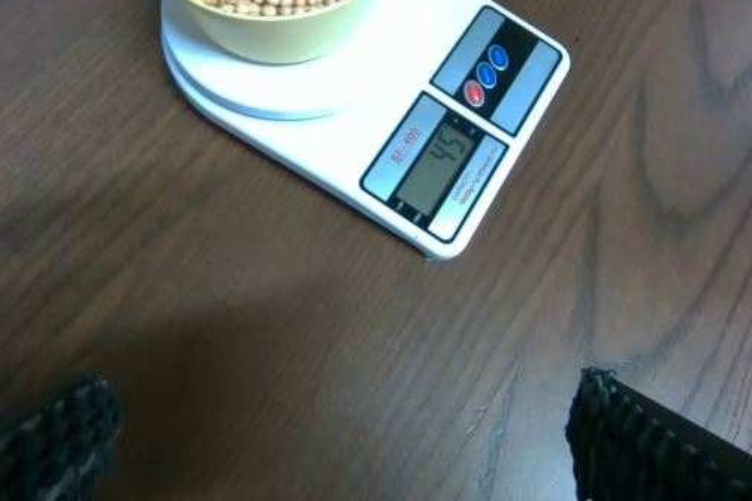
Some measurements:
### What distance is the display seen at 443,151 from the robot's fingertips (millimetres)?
181 millimetres

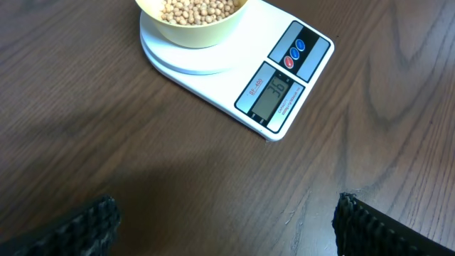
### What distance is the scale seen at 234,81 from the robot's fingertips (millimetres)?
177 millimetres

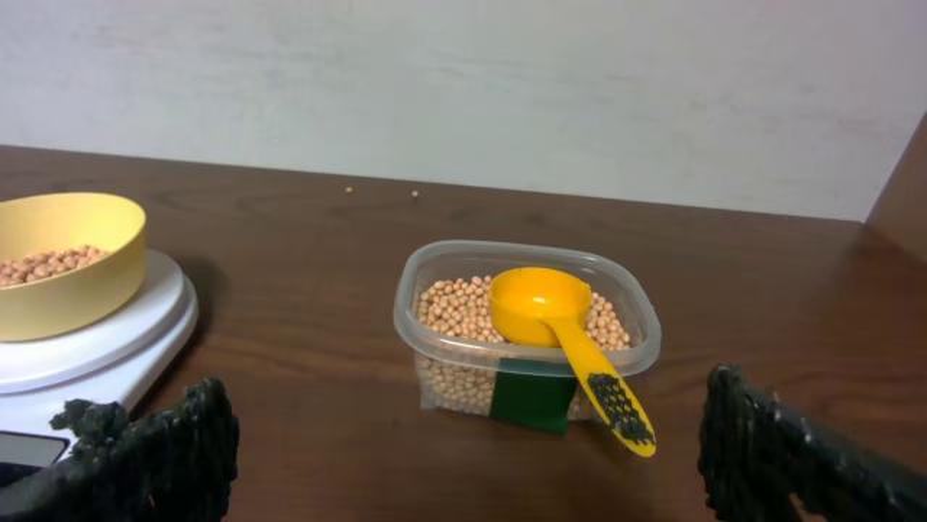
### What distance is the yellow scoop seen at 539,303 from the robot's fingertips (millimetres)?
221 millimetres

